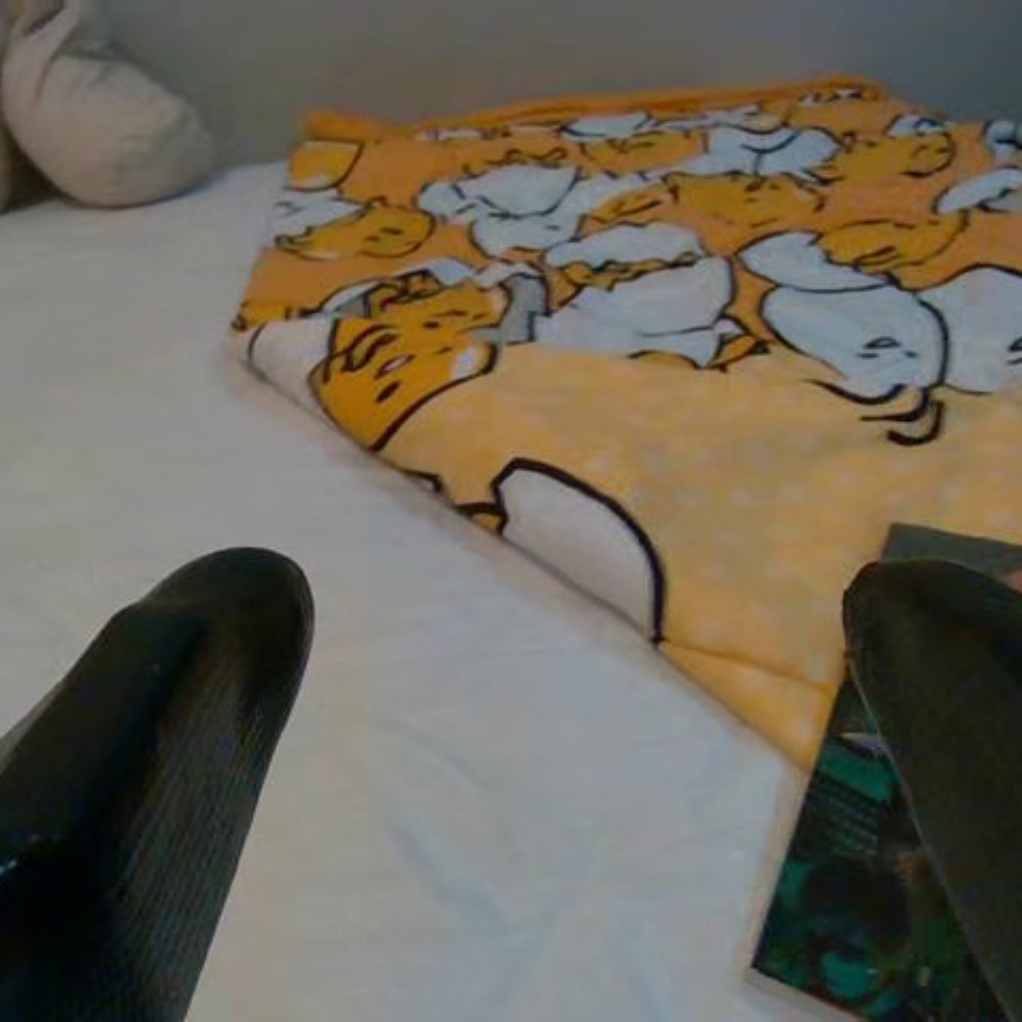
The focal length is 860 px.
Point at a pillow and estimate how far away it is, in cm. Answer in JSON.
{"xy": [103, 128], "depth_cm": 88.6}
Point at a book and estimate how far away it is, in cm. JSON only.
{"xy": [859, 935], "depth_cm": 24.0}
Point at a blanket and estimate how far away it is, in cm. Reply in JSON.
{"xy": [695, 339], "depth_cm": 55.3}
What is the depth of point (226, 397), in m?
0.558
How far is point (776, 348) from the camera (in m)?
0.534
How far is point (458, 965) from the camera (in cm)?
25.3
